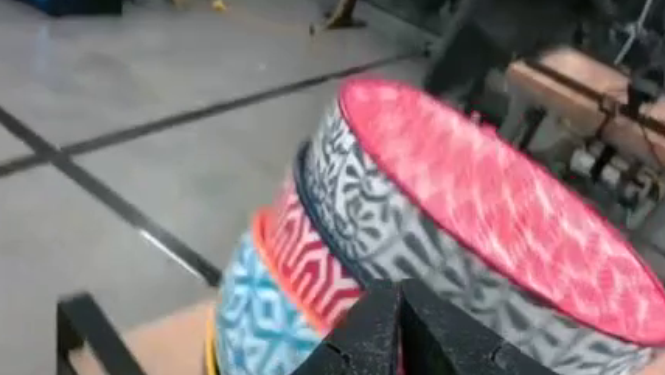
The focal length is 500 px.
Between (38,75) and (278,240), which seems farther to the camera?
(38,75)

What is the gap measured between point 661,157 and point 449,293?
2.016 metres

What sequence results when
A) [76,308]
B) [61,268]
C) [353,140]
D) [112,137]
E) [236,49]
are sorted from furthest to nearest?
[236,49] → [112,137] → [61,268] → [76,308] → [353,140]

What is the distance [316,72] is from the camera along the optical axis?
3580 mm

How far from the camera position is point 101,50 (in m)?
2.801

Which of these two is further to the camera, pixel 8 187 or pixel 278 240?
pixel 8 187

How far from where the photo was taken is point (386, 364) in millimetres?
66

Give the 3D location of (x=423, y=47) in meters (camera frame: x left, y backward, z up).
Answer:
(-0.821, -4.561, 1.250)

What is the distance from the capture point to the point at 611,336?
4.47 inches

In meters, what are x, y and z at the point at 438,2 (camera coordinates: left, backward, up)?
(-0.933, -4.437, 1.607)

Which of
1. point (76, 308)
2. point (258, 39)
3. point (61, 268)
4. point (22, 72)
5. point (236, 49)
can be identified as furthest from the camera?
point (258, 39)

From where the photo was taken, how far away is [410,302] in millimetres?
91

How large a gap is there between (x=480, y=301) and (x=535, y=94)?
6.265 ft

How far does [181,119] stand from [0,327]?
1344mm

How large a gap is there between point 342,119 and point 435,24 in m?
4.642

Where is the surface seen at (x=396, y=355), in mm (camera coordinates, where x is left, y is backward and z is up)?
(-10, -78, -26)

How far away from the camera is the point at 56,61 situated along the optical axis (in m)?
2.540

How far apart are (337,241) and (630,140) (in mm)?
1991

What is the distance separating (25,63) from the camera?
2427 millimetres

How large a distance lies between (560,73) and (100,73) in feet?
6.948

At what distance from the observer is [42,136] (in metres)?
1.987

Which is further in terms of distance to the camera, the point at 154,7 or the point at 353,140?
the point at 154,7

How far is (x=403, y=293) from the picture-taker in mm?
97
